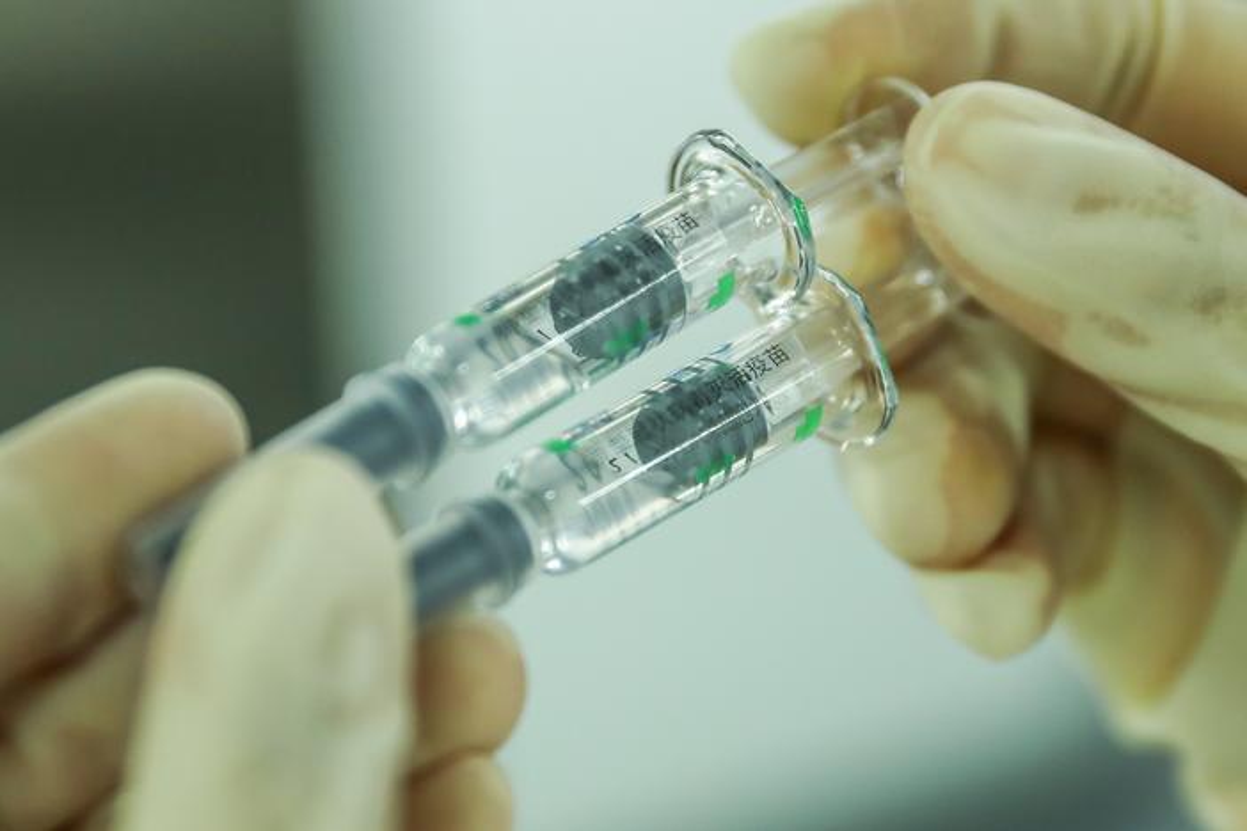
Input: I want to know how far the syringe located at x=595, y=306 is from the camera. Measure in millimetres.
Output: 207mm
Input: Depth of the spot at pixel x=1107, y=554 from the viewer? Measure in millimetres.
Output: 272mm
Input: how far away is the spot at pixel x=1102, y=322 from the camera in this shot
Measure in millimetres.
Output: 214mm
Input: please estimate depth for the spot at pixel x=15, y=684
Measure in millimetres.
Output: 201mm
